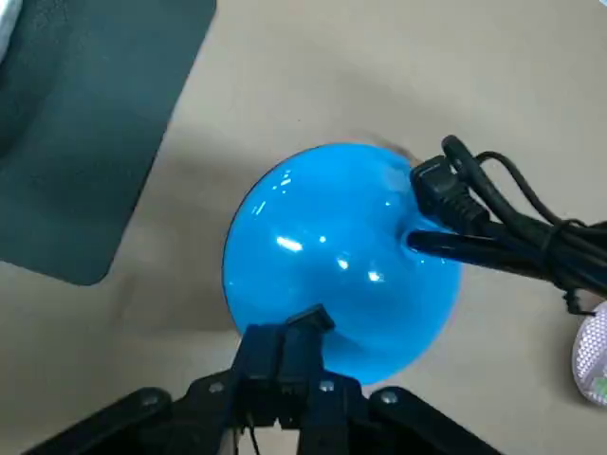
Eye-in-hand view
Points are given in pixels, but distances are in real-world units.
[INFO] point-to-point distance the spot at (70, 73)–the spot at (204, 292): 123 mm.
[INFO] camera-to-spot at (333, 94) distance: 201 mm.
[INFO] the spot at (238, 191) depth value: 194 mm.
[INFO] the spot at (50, 306) range from camera: 178 mm.
[INFO] the spot at (204, 292) depth (from camera): 194 mm.
[INFO] the spot at (29, 77) camera depth: 166 mm.
